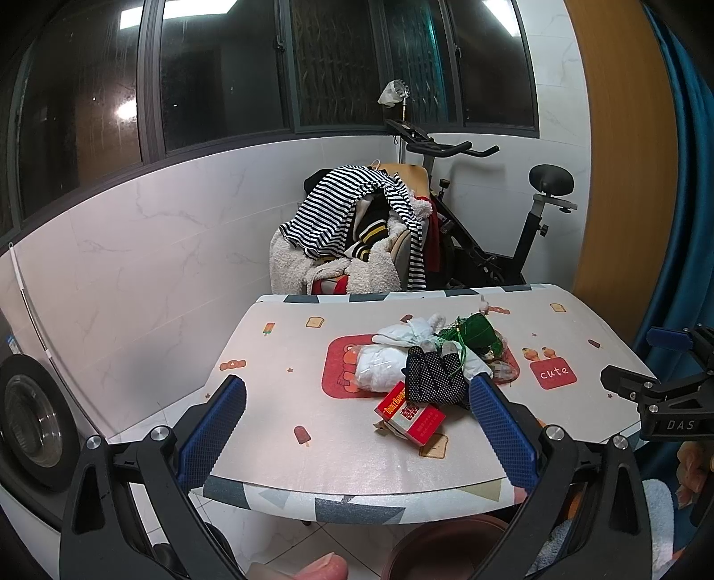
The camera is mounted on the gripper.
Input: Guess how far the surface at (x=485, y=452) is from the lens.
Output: 32.1 centimetres
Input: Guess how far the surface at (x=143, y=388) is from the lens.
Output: 91.5 centimetres
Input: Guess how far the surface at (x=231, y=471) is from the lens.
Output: 32.6 centimetres
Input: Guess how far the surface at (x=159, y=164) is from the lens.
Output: 79.6 centimetres
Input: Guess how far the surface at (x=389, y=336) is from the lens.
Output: 48.4 centimetres
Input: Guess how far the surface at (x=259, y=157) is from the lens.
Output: 102.5 centimetres
